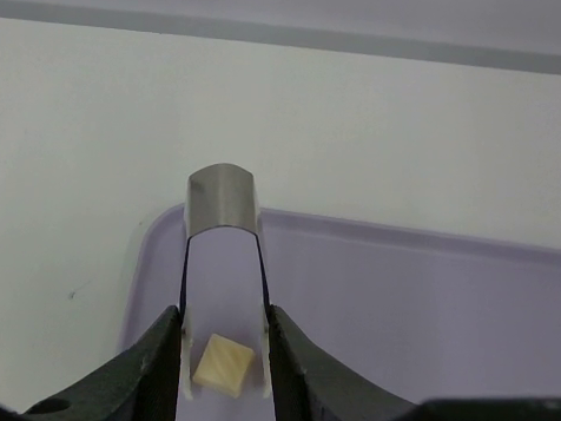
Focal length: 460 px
How far is the purple tray located at (x=435, y=315) in front of your fingers, counting only the direction they point (cm)? Number only. -> 6.1
how far sideways is the purple tray located at (x=435, y=315) from the tool tip
I need it in cm. Number only. Use signs: + is right. -> +11.9
